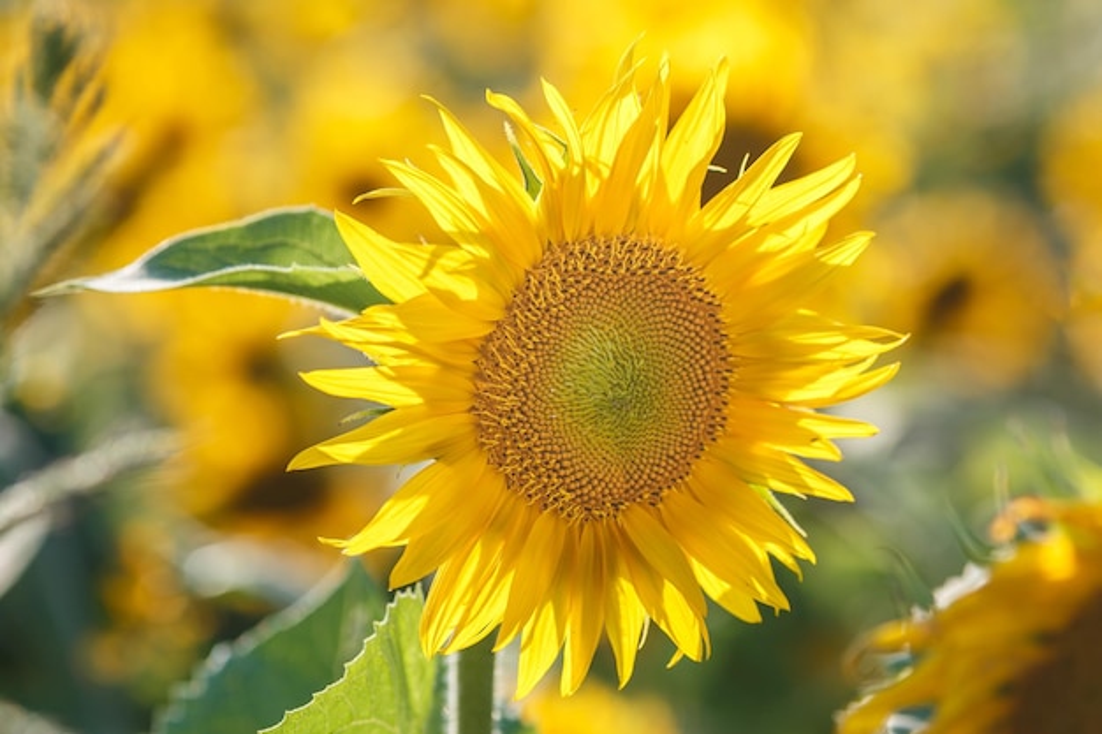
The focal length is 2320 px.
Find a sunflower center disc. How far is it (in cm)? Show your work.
Pixel: (602, 379)
Edge pixels: (546, 509), (662, 249)
Apparent span = √((662 − 546)² + (509 − 249)²) = 285 px
Physical span ≈ 8.6 cm
Distance = focal length × physical span ÷ apparent span = 2320 × 8.6 ÷ 285 = 70.0 cm
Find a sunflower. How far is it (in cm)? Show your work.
Pixel: (602, 377)
Edge pixels: (518, 694), (719, 66)
Apparent span = √((719 − 518)² + (694 − 66)²) = 659 px
Physical span ≈ 19.5 cm
Distance = focal length × physical span ÷ apparent span = 2320 × 19.5 ÷ 659 = 68.6 cm
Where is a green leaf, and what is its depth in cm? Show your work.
Pixel: (247, 263)
Edge pixels: (39, 291), (349, 259)
Apparent span = √((349 − 39)² + (291 − 259)²) = 312 px
Physical span ≈ 9.0 cm
Distance = focal length × physical span ÷ apparent span = 2320 × 9.0 ÷ 312 = 66.9 cm
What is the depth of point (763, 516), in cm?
68.2
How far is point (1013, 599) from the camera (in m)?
0.80
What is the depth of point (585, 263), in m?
0.69
